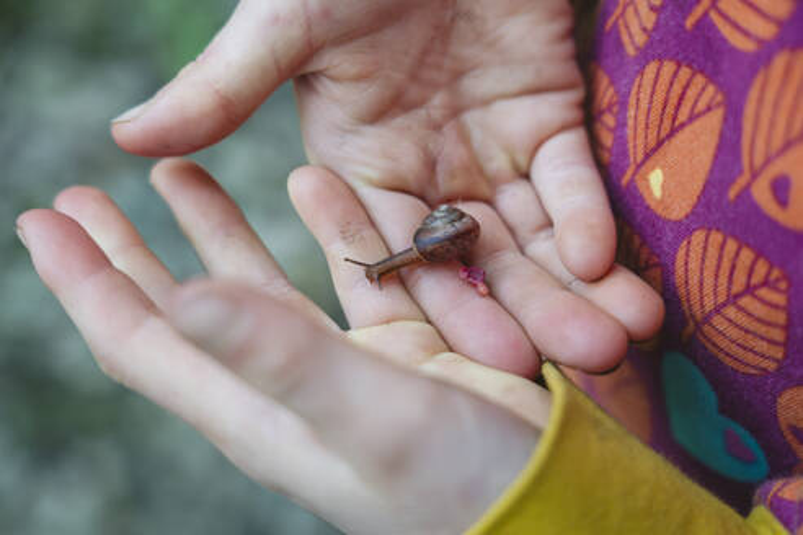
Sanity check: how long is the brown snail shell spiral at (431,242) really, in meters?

0.026 meters

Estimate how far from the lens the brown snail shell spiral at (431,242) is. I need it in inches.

9.0 inches

